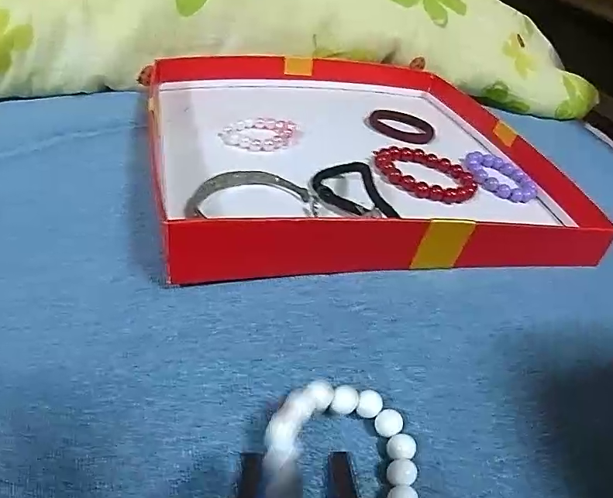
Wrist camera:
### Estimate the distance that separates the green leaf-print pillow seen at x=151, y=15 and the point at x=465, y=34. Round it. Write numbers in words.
Thirty-one centimetres

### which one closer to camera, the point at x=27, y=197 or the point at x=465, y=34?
The point at x=27, y=197

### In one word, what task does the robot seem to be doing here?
Sorting

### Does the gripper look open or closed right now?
The gripper looks open, with a gap between its two dark fingertips.

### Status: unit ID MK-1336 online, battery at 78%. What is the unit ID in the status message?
It's MK-1336.

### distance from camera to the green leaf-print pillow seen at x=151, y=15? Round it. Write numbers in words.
Thirty-seven centimetres

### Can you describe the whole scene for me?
A shallow red box with yellow patches and a white inside sits on a blue cloth, holding several bracelets and bands in pink, dark red, red, purple, black and silver. In front of it, a white beaded bracelet is by the dark tips of the gripper. A pale green cushion with a leafy print lies behind the box.

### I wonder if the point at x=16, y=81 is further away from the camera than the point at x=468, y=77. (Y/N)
N

